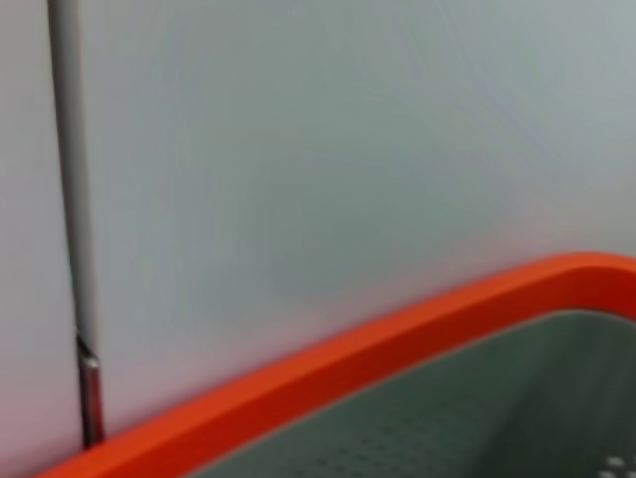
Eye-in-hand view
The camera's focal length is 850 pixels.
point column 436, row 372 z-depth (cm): 32.4
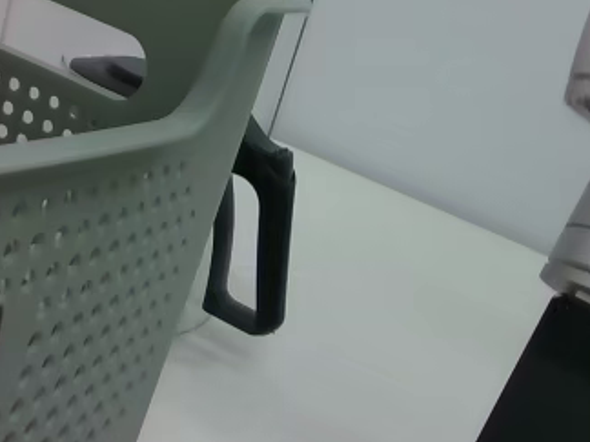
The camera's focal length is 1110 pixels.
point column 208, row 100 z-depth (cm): 31.8
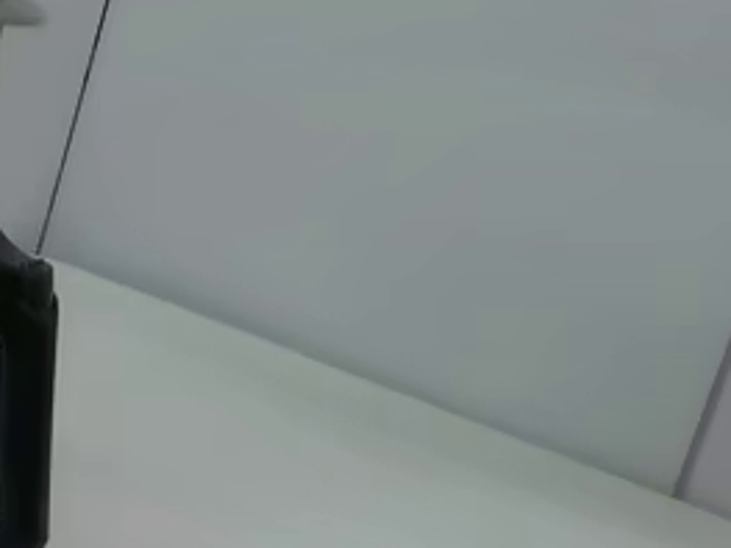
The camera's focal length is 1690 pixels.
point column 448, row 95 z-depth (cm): 92.2
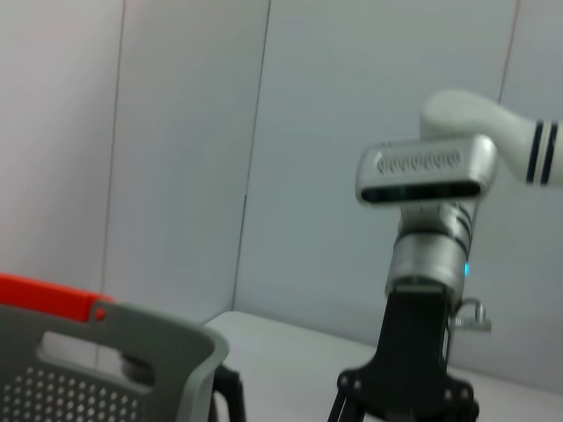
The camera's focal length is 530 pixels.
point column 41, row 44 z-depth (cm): 50.2
